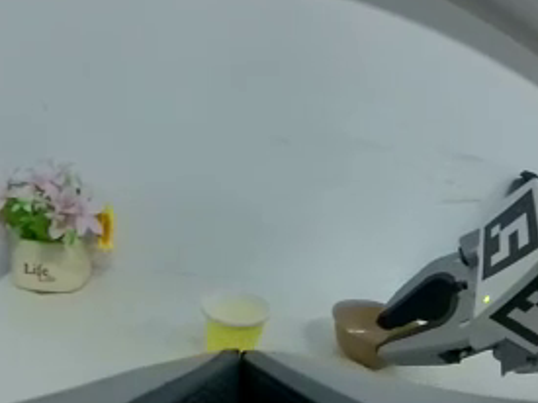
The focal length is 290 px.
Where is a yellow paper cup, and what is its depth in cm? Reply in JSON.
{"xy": [235, 319], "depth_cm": 29.0}
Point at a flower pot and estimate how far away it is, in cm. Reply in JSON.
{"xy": [45, 267], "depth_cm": 38.9}
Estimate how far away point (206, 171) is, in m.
0.520
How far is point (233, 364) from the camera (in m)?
0.097
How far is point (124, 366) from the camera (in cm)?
28.6
